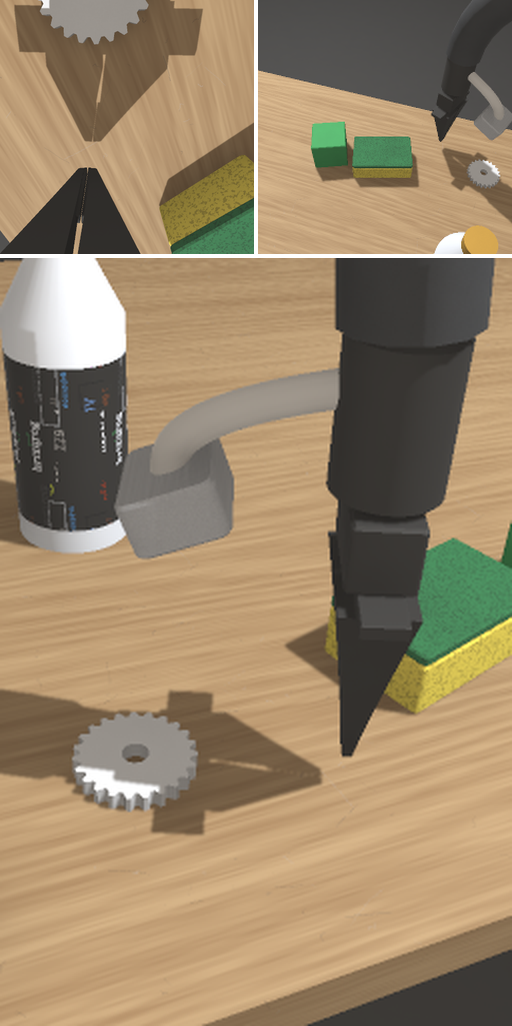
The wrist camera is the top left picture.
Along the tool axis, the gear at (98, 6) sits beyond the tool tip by 0.9 cm.
